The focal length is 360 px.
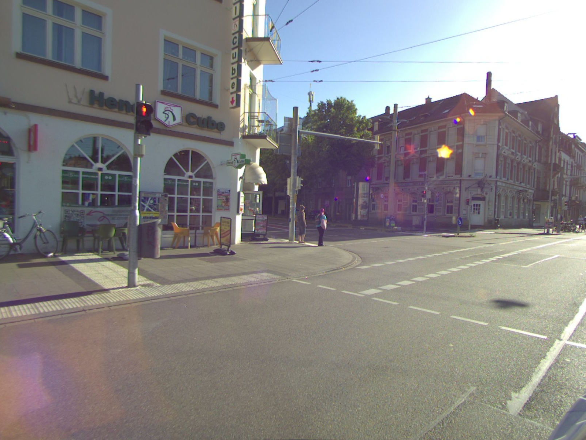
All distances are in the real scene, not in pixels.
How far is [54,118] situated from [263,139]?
24.0 feet

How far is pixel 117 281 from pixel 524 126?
154 feet

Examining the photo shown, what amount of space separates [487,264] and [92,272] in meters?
10.3

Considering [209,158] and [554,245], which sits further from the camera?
[554,245]

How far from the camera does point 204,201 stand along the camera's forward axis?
48.6ft

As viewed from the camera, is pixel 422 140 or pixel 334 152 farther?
pixel 422 140

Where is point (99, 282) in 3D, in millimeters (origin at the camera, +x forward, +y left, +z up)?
(6832, 3590, -1108)

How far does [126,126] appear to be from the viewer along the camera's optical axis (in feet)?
37.8

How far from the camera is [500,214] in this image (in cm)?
3785

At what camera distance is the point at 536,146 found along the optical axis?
46.0 meters

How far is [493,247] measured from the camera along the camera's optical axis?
15751mm

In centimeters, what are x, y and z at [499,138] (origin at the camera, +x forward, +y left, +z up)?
(3570, -2047, 784)

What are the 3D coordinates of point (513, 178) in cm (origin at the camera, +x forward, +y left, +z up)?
(3943, -2418, 441)

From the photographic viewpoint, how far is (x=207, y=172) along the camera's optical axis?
14.5 metres

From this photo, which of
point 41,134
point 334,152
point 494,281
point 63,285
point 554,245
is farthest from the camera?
point 334,152

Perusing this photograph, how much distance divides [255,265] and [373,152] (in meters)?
33.9

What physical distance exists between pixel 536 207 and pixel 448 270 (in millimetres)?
46216

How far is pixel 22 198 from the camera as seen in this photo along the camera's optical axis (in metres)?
9.88

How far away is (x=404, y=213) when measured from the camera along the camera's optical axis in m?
43.8

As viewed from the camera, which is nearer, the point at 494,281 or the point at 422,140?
the point at 494,281

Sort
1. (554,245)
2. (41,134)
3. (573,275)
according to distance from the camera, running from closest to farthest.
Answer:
(573,275)
(41,134)
(554,245)

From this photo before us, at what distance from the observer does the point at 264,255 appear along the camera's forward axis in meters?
11.3

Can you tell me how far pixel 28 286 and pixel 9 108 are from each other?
578 centimetres
